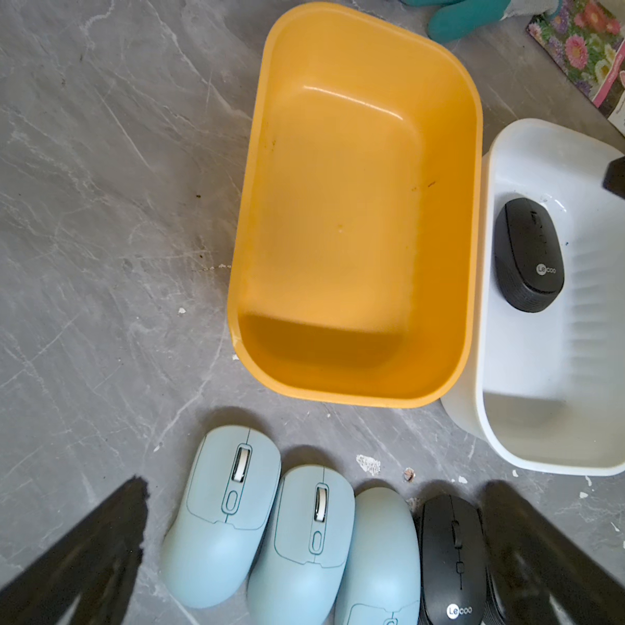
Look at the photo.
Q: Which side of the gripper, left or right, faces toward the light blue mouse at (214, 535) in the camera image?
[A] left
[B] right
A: [A] left
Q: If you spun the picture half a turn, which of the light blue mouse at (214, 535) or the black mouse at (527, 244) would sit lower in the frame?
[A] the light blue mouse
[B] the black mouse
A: [B] the black mouse
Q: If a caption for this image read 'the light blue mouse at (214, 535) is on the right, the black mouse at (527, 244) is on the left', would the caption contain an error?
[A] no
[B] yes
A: [B] yes
